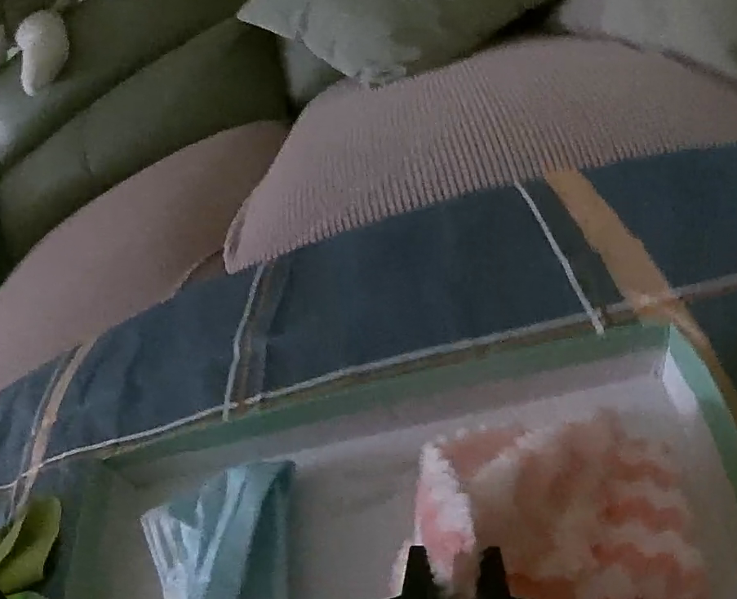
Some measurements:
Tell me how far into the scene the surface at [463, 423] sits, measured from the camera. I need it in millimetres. About 194 mm.
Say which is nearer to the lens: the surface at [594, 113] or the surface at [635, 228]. Should be the surface at [635, 228].
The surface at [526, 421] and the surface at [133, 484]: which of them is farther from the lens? The surface at [133, 484] sits farther back.
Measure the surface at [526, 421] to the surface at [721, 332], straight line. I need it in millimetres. My estimate is 100 mm.
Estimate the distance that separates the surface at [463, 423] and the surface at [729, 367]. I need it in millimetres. I get 116 mm.
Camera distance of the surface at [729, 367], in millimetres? That's 167 mm.
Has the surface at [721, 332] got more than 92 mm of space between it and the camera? yes
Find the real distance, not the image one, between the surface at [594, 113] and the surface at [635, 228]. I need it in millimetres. Approximately 190 mm.
